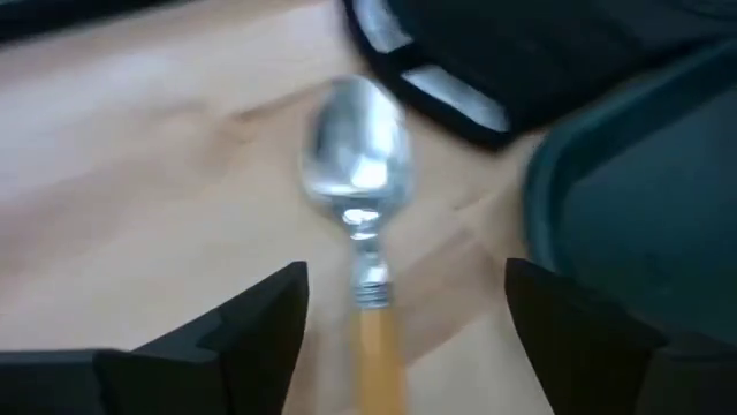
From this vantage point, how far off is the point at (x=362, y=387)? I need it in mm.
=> 110
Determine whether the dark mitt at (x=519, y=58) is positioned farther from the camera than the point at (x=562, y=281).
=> Yes.
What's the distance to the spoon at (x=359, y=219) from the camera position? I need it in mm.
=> 139
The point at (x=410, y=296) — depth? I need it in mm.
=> 130
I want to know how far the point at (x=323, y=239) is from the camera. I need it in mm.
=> 139
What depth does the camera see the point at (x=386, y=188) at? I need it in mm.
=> 142
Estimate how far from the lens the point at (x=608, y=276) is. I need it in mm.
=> 136
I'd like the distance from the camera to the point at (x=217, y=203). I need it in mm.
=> 144
